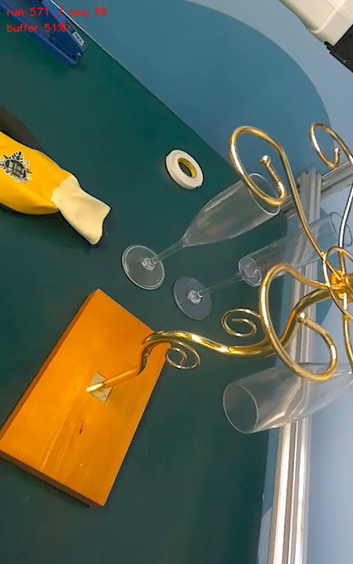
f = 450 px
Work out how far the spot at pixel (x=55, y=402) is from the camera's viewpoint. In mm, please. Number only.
465
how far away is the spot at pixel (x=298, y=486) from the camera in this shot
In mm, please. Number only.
584
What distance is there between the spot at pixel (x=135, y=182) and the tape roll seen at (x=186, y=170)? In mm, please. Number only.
137
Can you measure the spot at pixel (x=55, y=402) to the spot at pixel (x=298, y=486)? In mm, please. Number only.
324
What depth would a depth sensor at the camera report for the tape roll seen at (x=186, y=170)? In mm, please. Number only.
826
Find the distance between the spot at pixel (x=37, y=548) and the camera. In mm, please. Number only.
420
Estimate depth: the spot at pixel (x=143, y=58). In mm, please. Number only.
847
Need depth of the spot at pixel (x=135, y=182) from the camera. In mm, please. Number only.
722
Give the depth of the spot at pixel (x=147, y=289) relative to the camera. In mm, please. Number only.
639
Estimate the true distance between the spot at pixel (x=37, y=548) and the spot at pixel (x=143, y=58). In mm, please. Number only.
792
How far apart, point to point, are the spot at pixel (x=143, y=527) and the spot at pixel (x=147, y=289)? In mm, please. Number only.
298
